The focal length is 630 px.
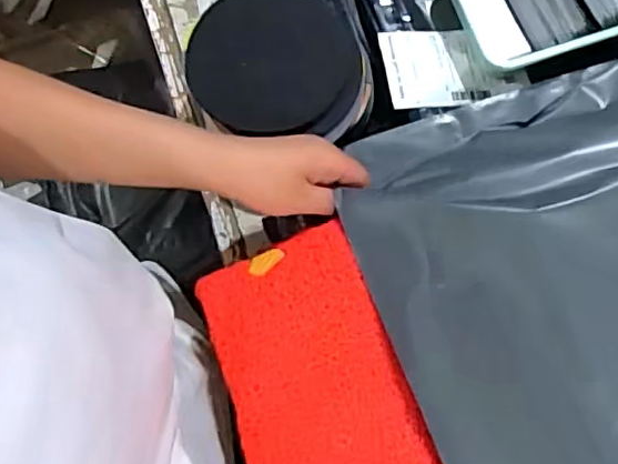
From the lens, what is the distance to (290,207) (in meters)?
0.449

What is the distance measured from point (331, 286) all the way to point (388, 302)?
0.041 metres

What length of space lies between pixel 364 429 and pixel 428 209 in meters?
0.155

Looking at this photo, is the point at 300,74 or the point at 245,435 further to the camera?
the point at 300,74

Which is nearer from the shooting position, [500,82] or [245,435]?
[245,435]

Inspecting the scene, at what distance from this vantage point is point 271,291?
44.8 centimetres

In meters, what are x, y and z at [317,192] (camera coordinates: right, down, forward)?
(0.008, -0.029, 0.452)

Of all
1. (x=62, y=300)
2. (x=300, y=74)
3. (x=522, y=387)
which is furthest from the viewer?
(x=300, y=74)

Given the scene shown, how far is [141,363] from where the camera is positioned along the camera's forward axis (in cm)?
32.7

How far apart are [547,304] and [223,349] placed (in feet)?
0.731

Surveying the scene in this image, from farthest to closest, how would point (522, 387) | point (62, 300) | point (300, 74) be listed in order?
point (300, 74) > point (522, 387) > point (62, 300)

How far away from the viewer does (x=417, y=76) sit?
53.6cm

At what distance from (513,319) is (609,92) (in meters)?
0.188

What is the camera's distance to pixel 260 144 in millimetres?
443

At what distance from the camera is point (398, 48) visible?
0.541 metres

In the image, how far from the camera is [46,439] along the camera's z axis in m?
0.269

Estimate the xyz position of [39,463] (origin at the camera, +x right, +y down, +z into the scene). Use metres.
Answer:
(-0.103, 0.089, 0.265)

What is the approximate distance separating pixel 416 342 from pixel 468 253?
0.236 ft

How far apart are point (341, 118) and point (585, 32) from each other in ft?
0.733

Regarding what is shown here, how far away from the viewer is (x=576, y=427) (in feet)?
1.336

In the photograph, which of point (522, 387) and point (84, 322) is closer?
point (84, 322)

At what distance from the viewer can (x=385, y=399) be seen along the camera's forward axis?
435mm

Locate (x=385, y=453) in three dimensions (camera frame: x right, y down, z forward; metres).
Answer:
(0.053, 0.146, 0.423)
